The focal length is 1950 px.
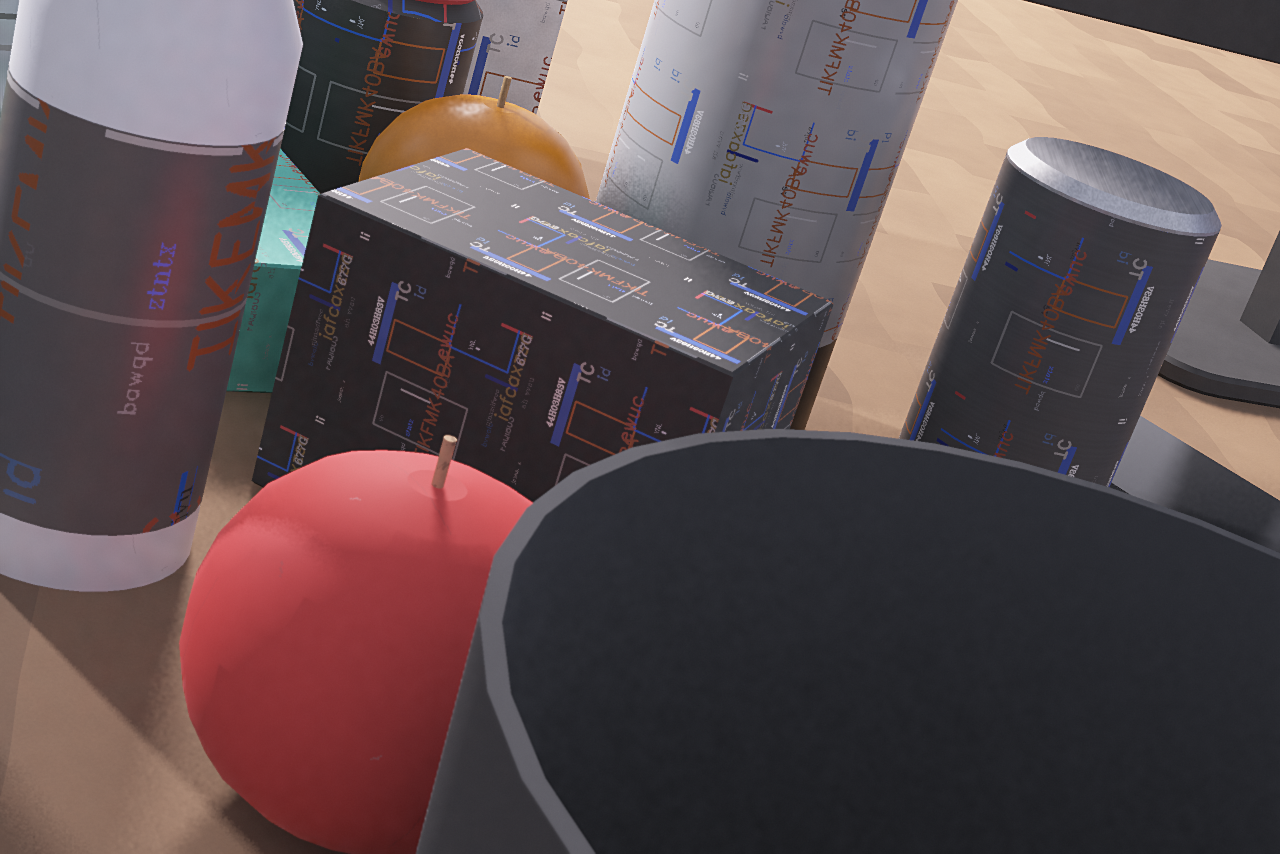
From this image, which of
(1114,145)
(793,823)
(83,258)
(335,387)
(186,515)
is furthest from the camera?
(1114,145)

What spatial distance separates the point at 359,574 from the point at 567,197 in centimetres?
20.6

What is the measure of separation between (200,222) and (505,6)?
38.6cm

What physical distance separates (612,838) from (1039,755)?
8.5 cm

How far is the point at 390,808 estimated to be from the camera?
0.357 m

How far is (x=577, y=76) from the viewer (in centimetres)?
99.9

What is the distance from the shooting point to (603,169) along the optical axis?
86.3 centimetres

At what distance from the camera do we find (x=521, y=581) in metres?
0.285

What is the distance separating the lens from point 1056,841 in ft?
1.263

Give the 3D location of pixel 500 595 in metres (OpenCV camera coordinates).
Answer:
(-0.019, 0.023, 0.262)

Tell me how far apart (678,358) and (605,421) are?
0.026m

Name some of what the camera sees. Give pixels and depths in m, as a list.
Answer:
- box (521, 330): 0.469 m

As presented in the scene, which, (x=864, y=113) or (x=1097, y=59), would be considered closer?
(x=864, y=113)

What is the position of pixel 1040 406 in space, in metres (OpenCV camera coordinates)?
(0.117, -0.006, 0.570)

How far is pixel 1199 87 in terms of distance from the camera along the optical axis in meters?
1.529

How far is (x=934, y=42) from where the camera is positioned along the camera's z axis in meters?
0.579

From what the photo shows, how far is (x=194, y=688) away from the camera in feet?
1.202

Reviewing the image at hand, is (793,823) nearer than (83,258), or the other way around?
(793,823)
